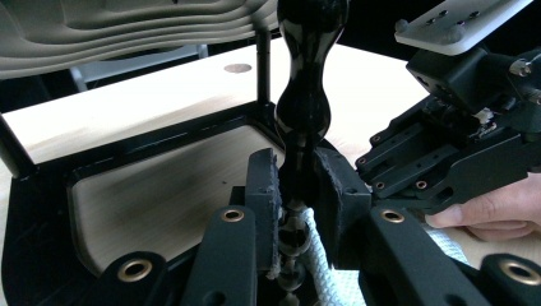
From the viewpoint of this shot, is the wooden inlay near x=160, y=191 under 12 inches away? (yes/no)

Yes

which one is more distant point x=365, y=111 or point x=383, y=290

point x=365, y=111

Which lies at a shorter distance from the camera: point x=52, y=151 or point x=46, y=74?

Closer: point x=52, y=151

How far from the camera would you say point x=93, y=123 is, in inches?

Roughly 13 inches from the viewpoint.

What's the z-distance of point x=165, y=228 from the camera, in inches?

That's 8 inches.

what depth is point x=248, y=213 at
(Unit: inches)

Around 3 inches.

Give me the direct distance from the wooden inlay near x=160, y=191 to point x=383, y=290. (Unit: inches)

Roughly 9 inches in a straight line.

